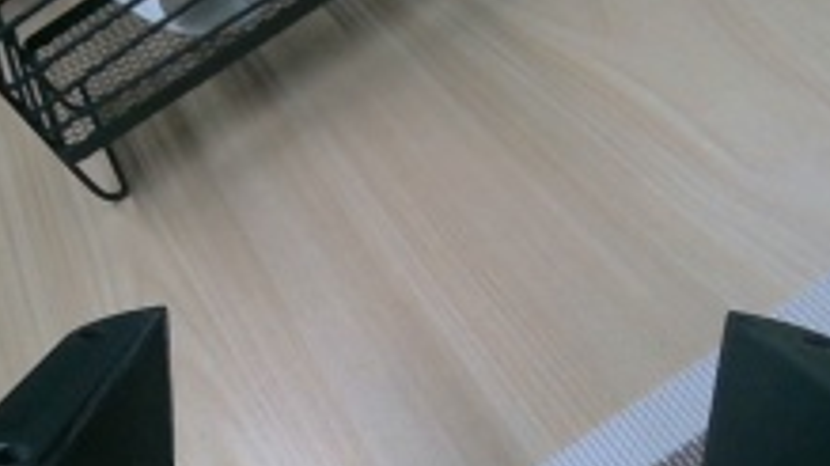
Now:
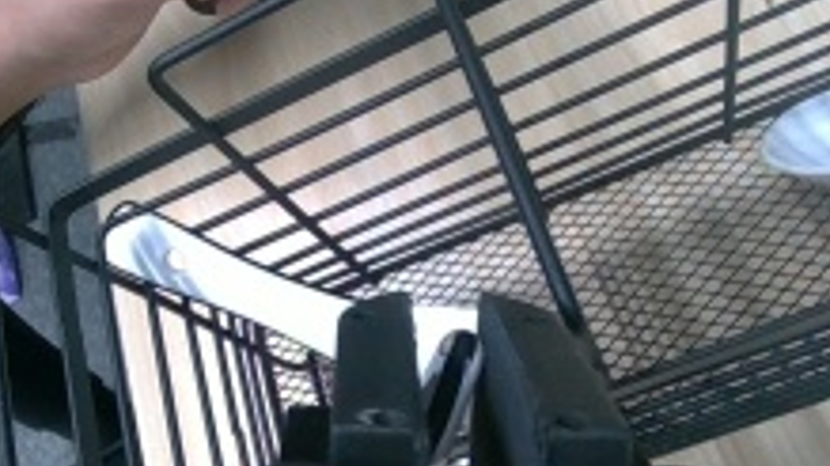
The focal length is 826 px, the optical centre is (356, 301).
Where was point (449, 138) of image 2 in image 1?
out of view
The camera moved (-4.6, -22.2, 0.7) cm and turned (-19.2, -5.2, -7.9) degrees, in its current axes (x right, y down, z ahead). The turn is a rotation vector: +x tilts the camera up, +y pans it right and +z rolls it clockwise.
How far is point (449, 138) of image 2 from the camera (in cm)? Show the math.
Match in image 1: out of view, so can't triangulate
Estimated depth ≈ 29.6 cm
